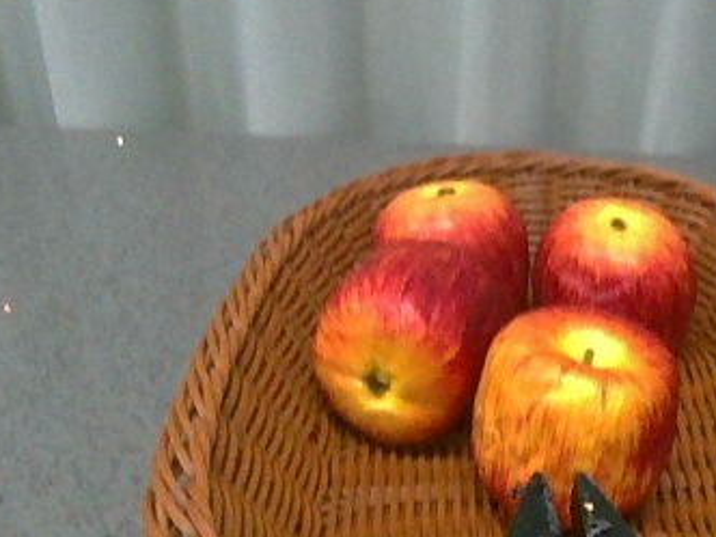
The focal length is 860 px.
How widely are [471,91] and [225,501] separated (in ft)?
1.520

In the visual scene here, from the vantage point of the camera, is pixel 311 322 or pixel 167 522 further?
pixel 311 322

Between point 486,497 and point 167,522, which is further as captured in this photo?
point 486,497

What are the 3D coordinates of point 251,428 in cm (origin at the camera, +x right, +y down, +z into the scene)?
(-3.4, 5.2, 28.4)

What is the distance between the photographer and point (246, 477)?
10.50 inches

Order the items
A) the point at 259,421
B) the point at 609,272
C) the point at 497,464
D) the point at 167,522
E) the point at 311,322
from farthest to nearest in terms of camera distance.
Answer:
the point at 311,322, the point at 609,272, the point at 259,421, the point at 497,464, the point at 167,522

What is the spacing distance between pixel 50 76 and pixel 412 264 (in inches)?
18.66

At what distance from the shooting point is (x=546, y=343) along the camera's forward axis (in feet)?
0.884

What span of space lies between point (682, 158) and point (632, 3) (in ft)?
0.396

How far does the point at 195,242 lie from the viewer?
51.4cm

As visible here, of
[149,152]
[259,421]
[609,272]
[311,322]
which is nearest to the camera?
[259,421]

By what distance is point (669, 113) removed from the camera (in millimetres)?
632

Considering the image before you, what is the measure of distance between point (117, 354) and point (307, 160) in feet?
0.873

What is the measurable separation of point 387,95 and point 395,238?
0.366 meters

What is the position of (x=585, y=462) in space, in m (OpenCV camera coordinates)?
(0.068, 0.058, 0.251)

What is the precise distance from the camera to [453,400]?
30.1cm

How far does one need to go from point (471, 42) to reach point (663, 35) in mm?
140

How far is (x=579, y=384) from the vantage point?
9.94 inches

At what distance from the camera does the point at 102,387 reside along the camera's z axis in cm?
38.6

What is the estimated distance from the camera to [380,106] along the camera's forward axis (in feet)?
2.309

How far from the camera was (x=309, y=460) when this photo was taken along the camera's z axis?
1.000ft

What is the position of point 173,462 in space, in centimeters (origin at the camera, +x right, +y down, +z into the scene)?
(-5.0, 5.4, 24.3)

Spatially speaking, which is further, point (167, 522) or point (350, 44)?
point (350, 44)
